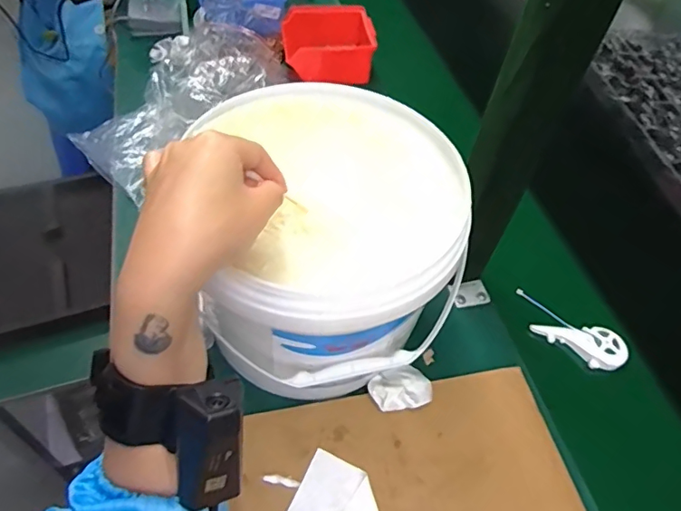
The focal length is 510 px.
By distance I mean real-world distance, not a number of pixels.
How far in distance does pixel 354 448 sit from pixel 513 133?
0.292 m

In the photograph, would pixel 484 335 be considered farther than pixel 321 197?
Yes

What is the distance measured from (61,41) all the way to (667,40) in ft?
3.945

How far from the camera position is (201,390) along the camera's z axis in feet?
0.829

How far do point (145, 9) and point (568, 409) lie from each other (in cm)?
90.0

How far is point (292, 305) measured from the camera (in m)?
0.331

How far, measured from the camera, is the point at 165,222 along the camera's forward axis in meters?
0.270

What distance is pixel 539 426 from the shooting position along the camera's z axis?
45.6 cm

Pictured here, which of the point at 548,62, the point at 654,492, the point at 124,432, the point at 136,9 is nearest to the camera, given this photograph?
the point at 124,432

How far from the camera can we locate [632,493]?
1.753 feet

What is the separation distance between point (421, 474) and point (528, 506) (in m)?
0.088

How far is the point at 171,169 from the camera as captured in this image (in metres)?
0.284

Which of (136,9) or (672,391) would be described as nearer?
(672,391)

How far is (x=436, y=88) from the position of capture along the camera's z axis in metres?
0.842

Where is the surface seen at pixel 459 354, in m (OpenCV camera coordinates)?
(0.118, 0.098, 0.510)

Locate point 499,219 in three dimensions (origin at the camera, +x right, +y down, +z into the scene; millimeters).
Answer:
(148, -33, 480)

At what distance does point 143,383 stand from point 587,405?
0.514m

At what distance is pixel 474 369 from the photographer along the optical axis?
0.499 m

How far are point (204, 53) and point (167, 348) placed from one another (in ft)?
1.803

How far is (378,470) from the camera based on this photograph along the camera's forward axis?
1.418ft

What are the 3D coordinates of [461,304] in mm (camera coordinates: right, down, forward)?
(129, 53, 550)

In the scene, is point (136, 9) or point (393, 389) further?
point (136, 9)

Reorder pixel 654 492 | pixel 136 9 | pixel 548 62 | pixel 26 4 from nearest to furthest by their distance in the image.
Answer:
pixel 548 62 → pixel 654 492 → pixel 136 9 → pixel 26 4
